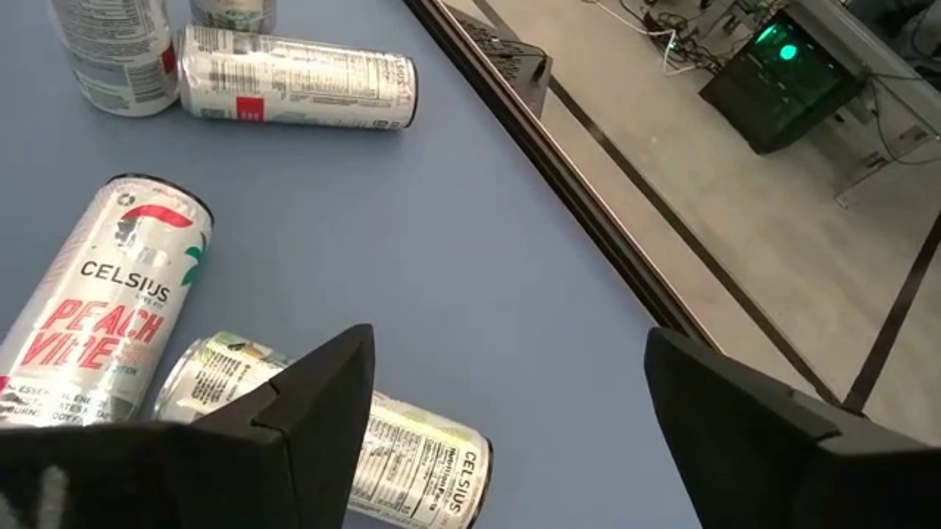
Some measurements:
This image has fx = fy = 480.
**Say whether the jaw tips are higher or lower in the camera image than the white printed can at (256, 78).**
lower

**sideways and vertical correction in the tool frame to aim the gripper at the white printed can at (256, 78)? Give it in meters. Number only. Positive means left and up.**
(0.156, 0.061)

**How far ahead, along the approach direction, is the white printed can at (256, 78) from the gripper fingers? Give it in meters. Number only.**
0.236

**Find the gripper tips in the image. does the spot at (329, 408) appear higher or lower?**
lower

